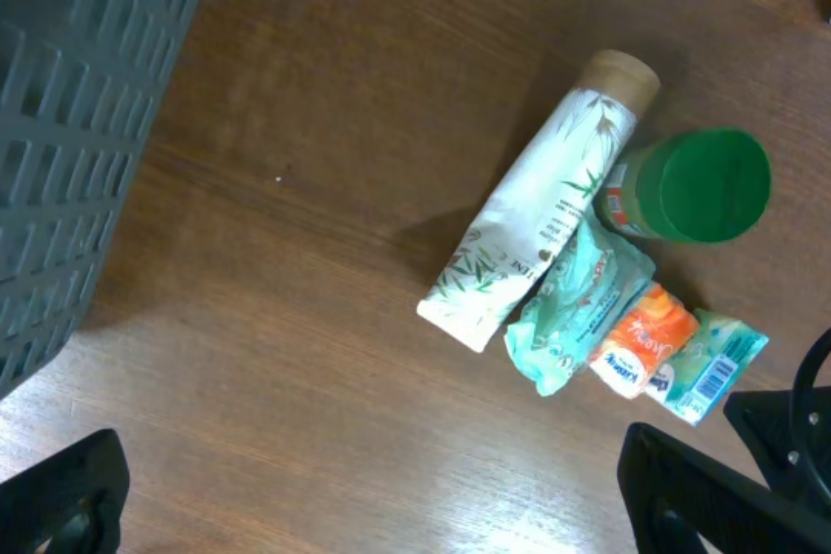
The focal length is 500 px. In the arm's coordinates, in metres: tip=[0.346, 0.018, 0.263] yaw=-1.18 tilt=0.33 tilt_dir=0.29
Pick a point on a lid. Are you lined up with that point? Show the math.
Lid: at (705, 177)
Going straight down, the gripper lands at: (362, 277)
Offset right in the image ≈ 0.192 m
Offset up in the image ≈ 0.069 m
Image right, in the arm's axes = (cos(yaw), sin(yaw)) = (cos(-1.18), sin(-1.18)) = (0.381, -0.925)
Image up, in the arm's axes = (-sin(yaw), cos(yaw)) = (0.925, 0.381)
Move = offset right × image right + offset up × image up = 0.192 × (0.381, -0.925) + 0.069 × (0.925, 0.381) = (0.137, -0.151) m
Target = tip + move = (0.346, 0.018) + (0.137, -0.151) = (0.483, -0.133) m
Distance to move = √(0.137² + (-0.151)²) = 0.204 m
Lined up (within 0.02 m)? 0.204 ≥ 0.02, so no
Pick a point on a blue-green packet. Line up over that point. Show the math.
Blue-green packet: at (694, 377)
Going straight down, the gripper lands at: (362, 277)
Offset right in the image ≈ 0.224 m
Offset up in the image ≈ -0.060 m
Image right, in the arm's axes = (cos(yaw), sin(yaw)) = (cos(-1.18), sin(-1.18)) = (0.381, -0.925)
Image up, in the arm's axes = (-sin(yaw), cos(yaw)) = (0.925, 0.381)
Move = offset right × image right + offset up × image up = 0.224 × (0.381, -0.925) + (-0.060) × (0.925, 0.381) = (0.030, -0.230) m
Target = tip + move = (0.346, 0.018) + (0.030, -0.230) = (0.376, -0.212) m
Distance to move = √(0.030² + (-0.230)²) = 0.232 m
Lined up before the move (within 0.02 m)? 0.232 ≥ 0.02, so no
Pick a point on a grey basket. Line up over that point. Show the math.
Grey basket: at (25, 82)
Going straight down, the gripper lands at: (362, 277)
Offset right in the image ≈ -0.119 m
Offset up in the image ≈ 0.089 m
Image right, in the arm's axes = (cos(yaw), sin(yaw)) = (cos(-1.18), sin(-1.18)) = (0.381, -0.925)
Image up, in the arm's axes = (-sin(yaw), cos(yaw)) = (0.925, 0.381)
Move = offset right × image right + offset up × image up = -0.119 × (0.381, -0.925) + 0.089 × (0.925, 0.381) = (0.037, 0.144) m
Target = tip + move = (0.346, 0.018) + (0.037, 0.144) = (0.383, 0.162) m
Distance to move = √(0.037² + 0.144²) = 0.149 m
Lined up before the move (within 0.02 m)? 0.149 ≥ 0.02, so no
